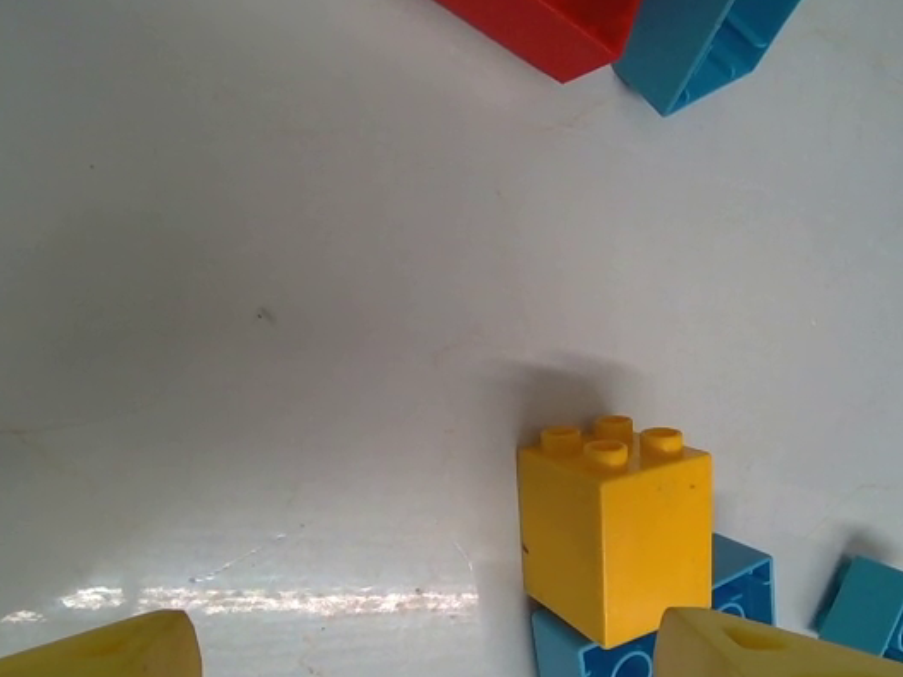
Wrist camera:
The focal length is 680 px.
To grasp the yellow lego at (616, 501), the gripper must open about 4 cm.
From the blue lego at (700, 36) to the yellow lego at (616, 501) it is 10 cm.
